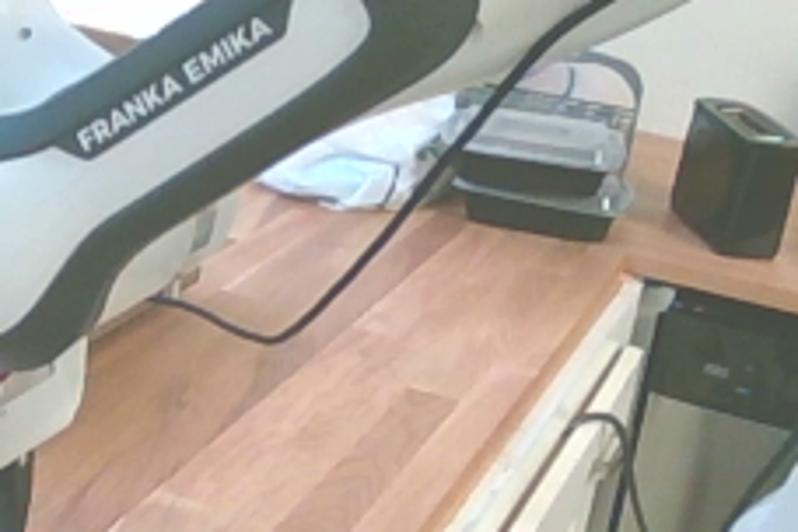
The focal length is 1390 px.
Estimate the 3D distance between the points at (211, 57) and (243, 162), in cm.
3.7
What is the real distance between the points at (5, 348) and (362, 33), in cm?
18.1
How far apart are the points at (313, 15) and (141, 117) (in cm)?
7.0
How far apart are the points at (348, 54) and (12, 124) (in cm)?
12.9
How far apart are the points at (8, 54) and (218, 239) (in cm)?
12.2
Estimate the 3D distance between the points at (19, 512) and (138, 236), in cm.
31.8
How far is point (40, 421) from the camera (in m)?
0.758
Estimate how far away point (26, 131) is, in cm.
50.3
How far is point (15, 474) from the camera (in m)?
0.765
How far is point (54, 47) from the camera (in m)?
0.603
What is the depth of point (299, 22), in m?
0.464
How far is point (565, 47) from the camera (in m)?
0.498
